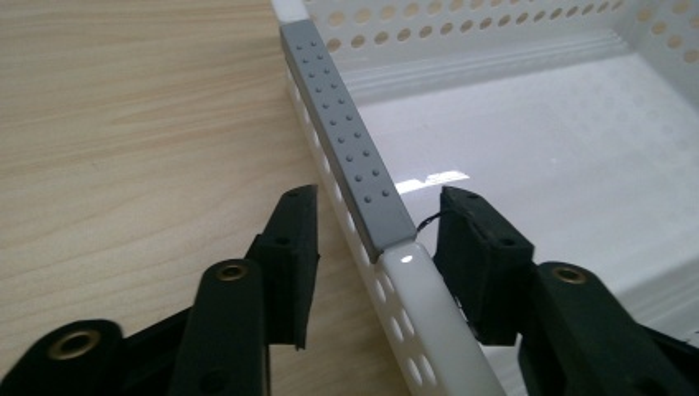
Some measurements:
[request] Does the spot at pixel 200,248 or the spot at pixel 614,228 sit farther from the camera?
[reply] The spot at pixel 614,228.
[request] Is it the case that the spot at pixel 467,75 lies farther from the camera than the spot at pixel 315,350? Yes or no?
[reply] Yes.
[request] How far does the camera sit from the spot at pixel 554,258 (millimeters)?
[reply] 180 millimetres.
